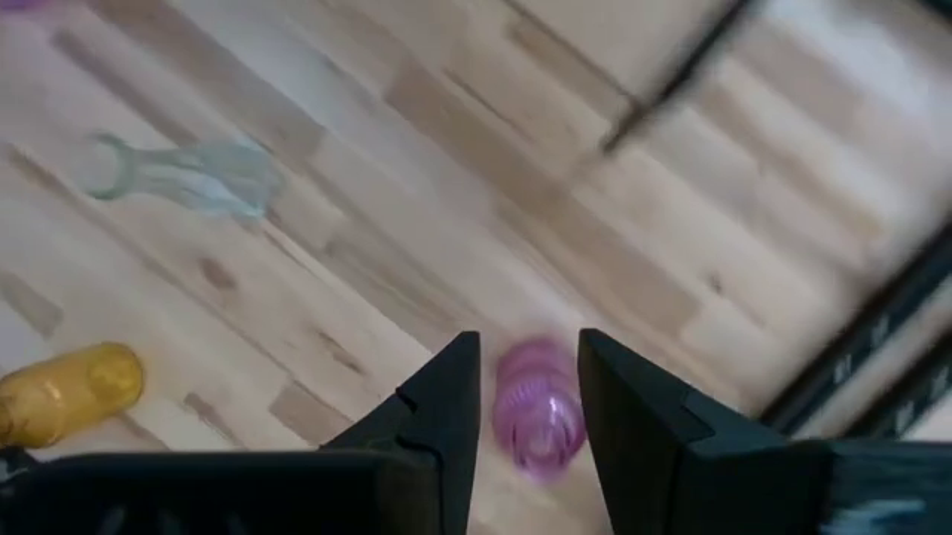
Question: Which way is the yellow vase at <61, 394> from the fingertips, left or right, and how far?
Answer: 319 mm left

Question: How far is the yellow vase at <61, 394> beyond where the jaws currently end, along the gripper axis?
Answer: 194 mm

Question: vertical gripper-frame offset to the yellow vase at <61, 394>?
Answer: 152 mm down

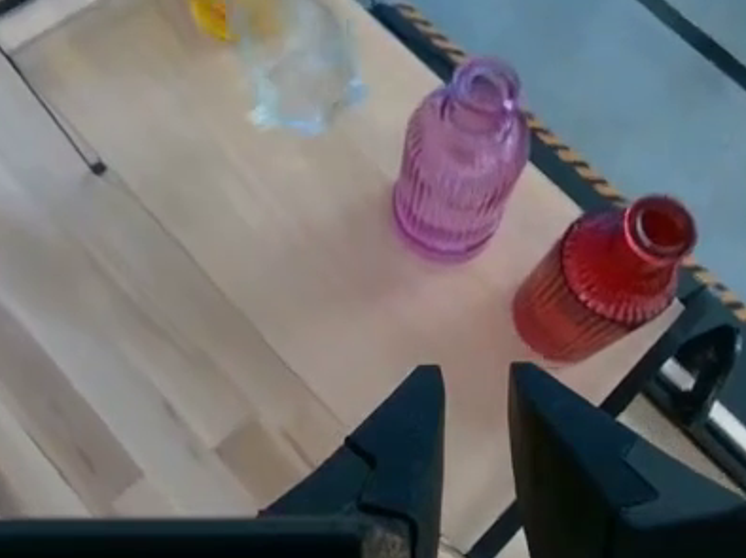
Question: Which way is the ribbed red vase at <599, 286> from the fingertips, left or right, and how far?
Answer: 68 mm right

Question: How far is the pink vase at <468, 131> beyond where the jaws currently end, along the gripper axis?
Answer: 177 mm

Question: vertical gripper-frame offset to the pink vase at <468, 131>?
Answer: 25 mm up

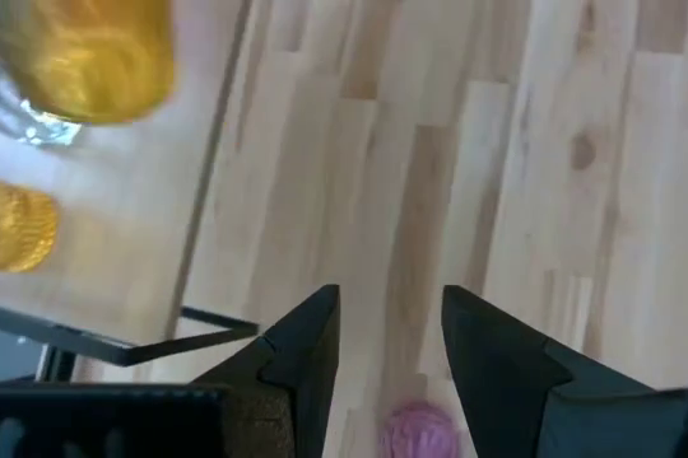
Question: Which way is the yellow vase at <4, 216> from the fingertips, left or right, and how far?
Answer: 238 mm left

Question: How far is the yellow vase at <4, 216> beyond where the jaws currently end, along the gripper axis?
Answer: 151 mm

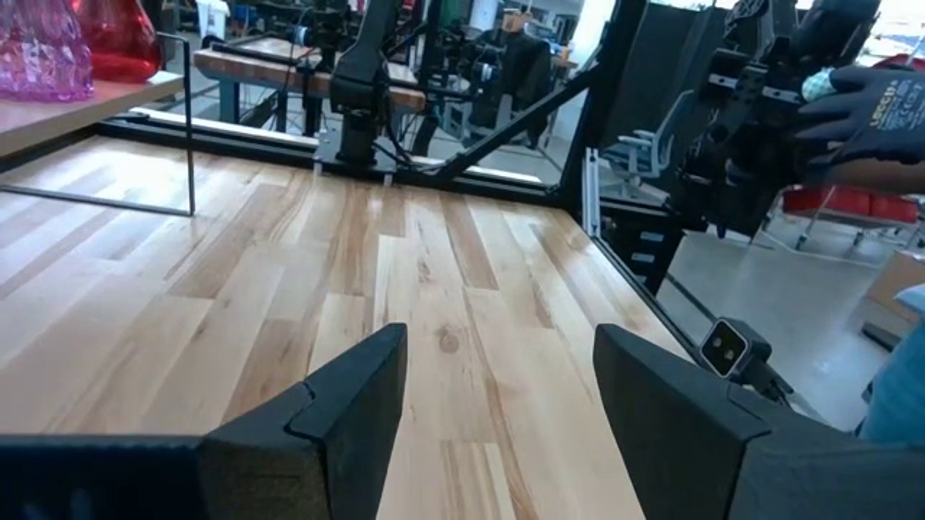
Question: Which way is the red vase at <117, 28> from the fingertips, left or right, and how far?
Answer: 291 mm left

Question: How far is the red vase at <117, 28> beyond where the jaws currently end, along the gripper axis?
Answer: 317 mm

